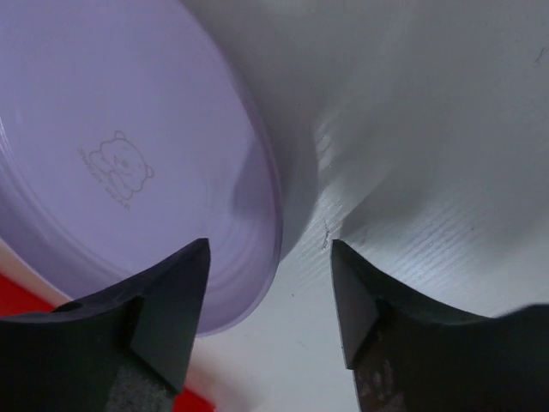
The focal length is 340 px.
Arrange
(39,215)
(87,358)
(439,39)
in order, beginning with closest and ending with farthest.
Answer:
1. (87,358)
2. (439,39)
3. (39,215)

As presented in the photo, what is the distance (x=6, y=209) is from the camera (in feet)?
0.680

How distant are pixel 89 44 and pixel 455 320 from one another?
169 mm

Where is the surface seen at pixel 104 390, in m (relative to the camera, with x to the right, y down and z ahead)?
(-0.036, 0.037, 0.066)

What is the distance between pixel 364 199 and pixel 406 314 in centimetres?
7.6

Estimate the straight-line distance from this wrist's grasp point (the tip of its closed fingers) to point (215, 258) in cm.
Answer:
4.6

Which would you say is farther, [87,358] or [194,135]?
[194,135]

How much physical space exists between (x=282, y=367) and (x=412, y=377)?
0.177 metres

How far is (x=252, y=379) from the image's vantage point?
0.238 m

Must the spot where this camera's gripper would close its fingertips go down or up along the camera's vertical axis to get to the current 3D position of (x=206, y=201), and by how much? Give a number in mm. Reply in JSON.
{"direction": "up", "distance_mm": 20}

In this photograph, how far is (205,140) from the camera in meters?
0.150

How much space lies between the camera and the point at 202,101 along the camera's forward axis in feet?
0.462

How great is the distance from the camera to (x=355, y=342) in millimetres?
96

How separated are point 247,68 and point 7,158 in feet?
0.542

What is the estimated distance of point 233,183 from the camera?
156 millimetres

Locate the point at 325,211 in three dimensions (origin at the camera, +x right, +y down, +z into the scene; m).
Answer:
(0.019, 0.004, 0.148)

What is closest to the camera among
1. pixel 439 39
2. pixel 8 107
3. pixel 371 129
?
pixel 439 39

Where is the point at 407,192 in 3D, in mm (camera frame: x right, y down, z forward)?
(49, -4, 132)

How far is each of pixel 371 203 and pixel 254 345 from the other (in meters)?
0.131

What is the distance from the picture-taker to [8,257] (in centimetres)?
27.3

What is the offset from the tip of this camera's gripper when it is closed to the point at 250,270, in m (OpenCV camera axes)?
(-0.010, 0.016, 0.025)

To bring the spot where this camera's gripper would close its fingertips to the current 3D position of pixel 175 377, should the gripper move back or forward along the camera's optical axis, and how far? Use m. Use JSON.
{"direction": "back", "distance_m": 0.047}

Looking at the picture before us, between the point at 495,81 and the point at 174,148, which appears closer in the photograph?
the point at 495,81

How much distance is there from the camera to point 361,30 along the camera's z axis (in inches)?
4.32

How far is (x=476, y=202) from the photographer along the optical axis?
0.124 m

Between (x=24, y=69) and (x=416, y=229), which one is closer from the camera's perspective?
(x=416, y=229)

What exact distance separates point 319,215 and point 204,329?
10.1 cm
